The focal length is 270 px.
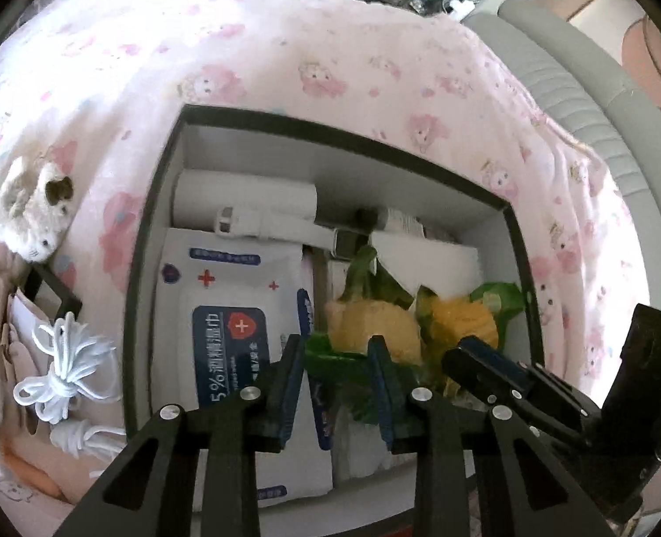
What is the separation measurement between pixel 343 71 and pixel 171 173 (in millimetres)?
363

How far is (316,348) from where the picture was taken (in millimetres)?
145

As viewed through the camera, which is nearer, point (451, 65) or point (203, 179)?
point (203, 179)

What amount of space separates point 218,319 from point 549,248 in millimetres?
420

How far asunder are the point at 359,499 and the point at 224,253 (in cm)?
18.1

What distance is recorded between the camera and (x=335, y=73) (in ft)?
1.11

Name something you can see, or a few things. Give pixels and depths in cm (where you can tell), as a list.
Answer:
- white tube (243,200): 16.6 cm
- grey ribbed cushion (600,102)
- white flat box (423,262): 21.9 cm
- wipes pack (229,304): 14.7 cm
- black box (135,268): 9.3 cm
- plush toy (27,216)

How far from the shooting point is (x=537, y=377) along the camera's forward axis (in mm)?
121

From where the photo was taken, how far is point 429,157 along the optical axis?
1.113 feet

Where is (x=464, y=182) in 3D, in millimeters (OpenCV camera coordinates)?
(114, -74, 203)

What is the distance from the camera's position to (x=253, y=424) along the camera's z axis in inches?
2.69

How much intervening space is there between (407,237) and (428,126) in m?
0.25

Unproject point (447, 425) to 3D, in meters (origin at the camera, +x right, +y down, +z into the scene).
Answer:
(0.033, 0.044, 0.061)

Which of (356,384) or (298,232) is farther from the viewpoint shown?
(298,232)

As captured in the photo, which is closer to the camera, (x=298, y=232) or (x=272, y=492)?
(x=272, y=492)

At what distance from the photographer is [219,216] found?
0.16 meters

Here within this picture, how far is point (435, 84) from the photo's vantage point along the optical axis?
15.19 inches

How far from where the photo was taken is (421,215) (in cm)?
24.5
